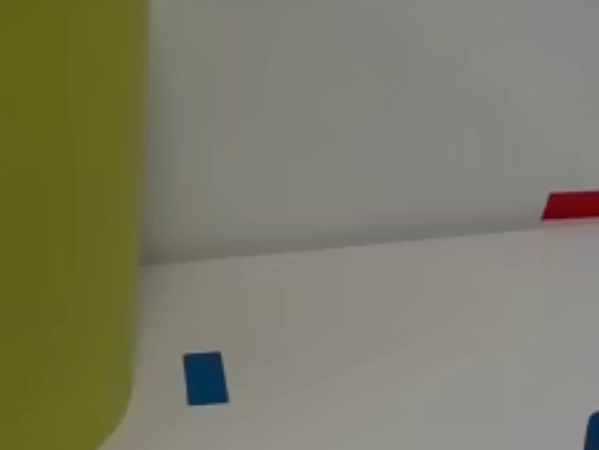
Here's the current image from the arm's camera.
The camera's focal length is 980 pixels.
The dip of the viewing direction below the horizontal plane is 31 deg.
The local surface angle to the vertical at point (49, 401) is 4 deg.
